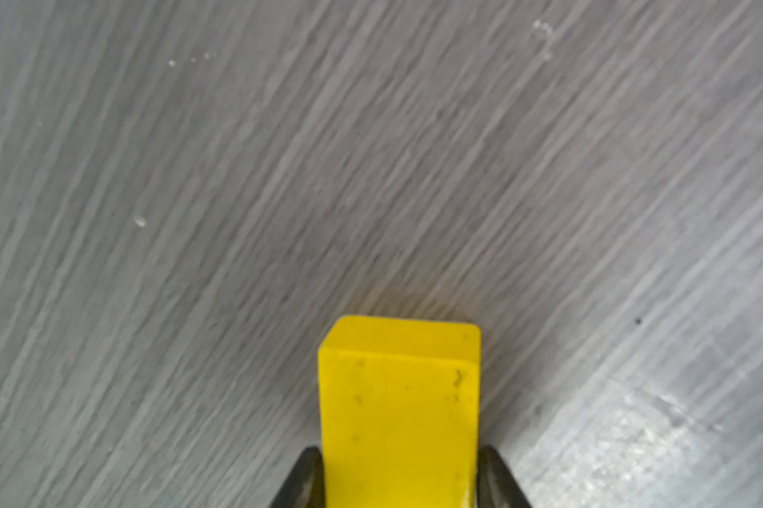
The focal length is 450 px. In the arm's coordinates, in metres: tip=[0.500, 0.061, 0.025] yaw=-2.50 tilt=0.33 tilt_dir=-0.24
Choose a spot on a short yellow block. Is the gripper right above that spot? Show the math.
Short yellow block: at (397, 368)
Going straight down, the gripper lands at: (414, 467)
Error right in the picture ≈ -0.002 m
Error up in the picture ≈ 0.026 m
Picture right, in the arm's axes = (cos(yaw), sin(yaw)) = (cos(-2.50), sin(-2.50)) = (-0.801, -0.598)
Picture up, in the arm's axes = (-sin(yaw), cos(yaw)) = (0.598, -0.801)
Move = error right · picture right + error up · picture up = -0.002 · (-0.801, -0.598) + 0.026 · (0.598, -0.801) = (0.017, -0.020) m
Goal = tip + move = (0.500, 0.061) + (0.017, -0.020) = (0.517, 0.041) m
Distance to move = √(0.017² + (-0.020)²) = 0.026 m
Lined up (within 0.02 m)? 0.026 ≥ 0.02, so no
